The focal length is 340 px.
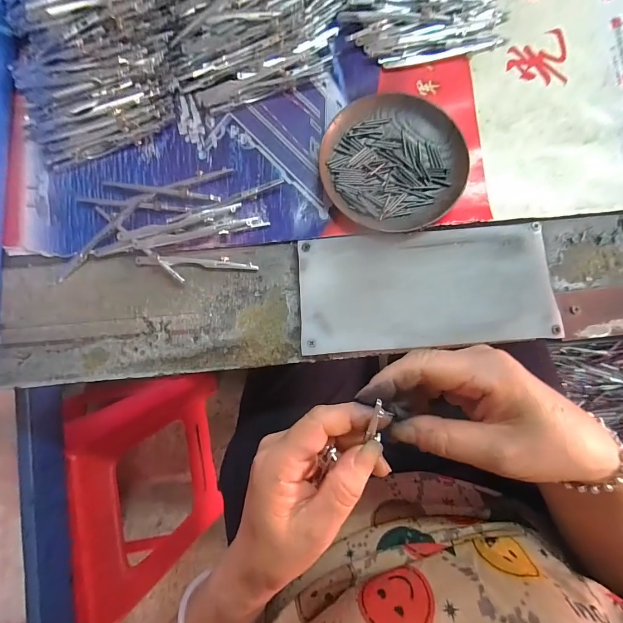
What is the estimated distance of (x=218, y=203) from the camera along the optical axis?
0.959ft

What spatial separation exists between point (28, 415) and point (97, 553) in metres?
0.228

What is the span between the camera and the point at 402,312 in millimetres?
271

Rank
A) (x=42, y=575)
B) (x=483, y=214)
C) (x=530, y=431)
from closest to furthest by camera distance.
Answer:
(x=530, y=431)
(x=483, y=214)
(x=42, y=575)

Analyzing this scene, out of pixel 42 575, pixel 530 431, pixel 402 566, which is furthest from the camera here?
pixel 42 575

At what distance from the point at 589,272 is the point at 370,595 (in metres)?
0.293

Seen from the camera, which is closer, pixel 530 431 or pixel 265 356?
pixel 530 431

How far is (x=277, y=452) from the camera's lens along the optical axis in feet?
0.642

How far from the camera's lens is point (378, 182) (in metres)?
0.286

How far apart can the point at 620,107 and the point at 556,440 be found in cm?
30.1

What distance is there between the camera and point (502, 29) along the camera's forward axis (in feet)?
0.990

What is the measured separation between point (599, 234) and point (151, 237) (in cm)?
37.1

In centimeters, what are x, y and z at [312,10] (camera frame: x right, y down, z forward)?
(0.1, -26.4, 30.1)

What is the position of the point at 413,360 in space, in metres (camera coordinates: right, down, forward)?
(0.058, 0.028, 0.194)

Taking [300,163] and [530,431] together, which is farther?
[300,163]

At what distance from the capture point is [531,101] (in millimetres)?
296

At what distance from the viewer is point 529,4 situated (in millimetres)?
304

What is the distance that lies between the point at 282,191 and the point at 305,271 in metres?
0.075

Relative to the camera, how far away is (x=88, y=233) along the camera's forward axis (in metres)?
0.297

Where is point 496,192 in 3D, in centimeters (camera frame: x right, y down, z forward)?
(15.5, -10.0, 28.8)

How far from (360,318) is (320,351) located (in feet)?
0.137

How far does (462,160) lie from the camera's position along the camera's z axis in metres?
0.279
